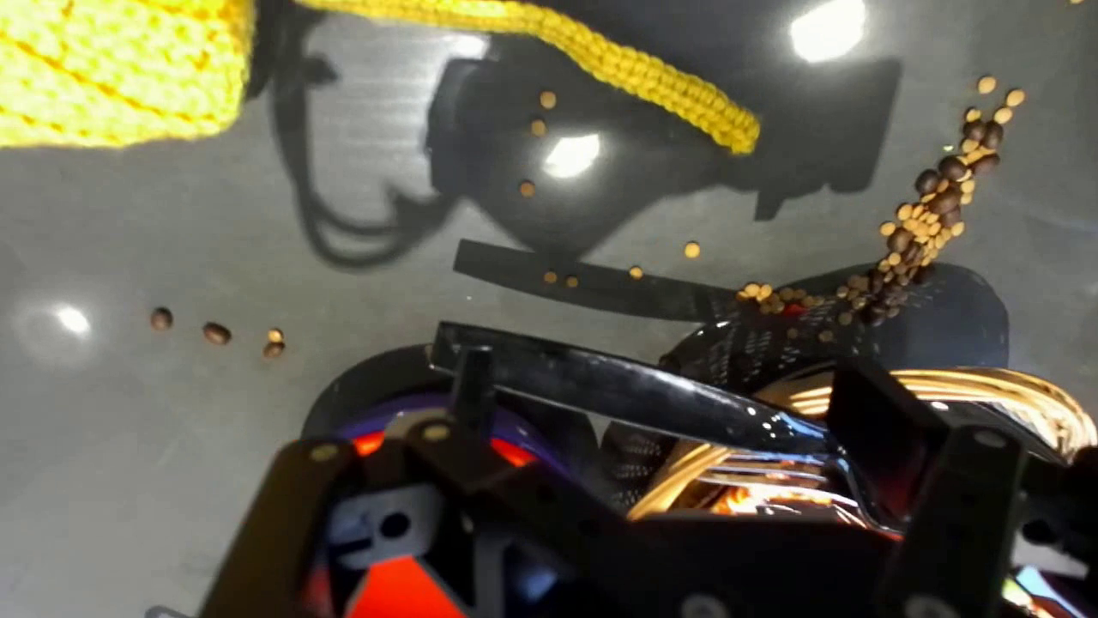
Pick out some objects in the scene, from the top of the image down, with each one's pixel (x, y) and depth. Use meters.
1. yellow crocheted item: [86, 73], 0.177 m
2. yellow crocheted item: [695, 99], 0.221 m
3. dark brown bean: [993, 136], 0.236 m
4. dark brown bean: [952, 168], 0.239 m
5. dark brown bean: [928, 180], 0.241 m
6. dark brown bean: [948, 200], 0.243 m
7. dark brown bean: [901, 239], 0.252 m
8. dark brown bean: [161, 319], 0.264 m
9. dark brown bean: [217, 334], 0.267 m

